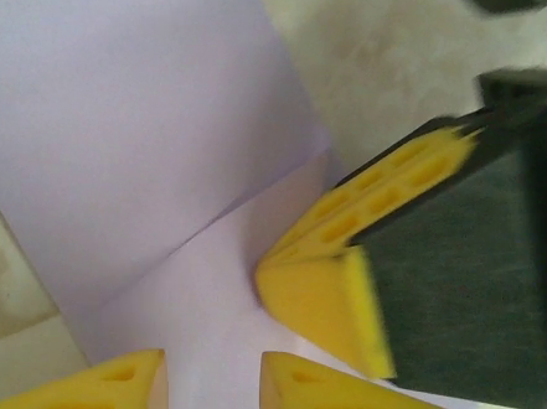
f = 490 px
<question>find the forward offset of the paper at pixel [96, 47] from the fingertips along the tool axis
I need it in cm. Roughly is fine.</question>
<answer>6 cm</answer>
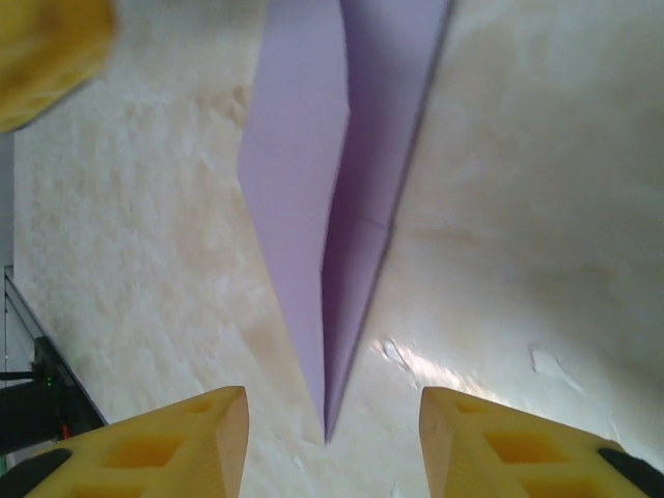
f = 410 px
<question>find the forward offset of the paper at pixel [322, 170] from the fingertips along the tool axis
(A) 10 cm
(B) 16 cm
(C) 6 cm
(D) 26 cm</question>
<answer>(A) 10 cm</answer>
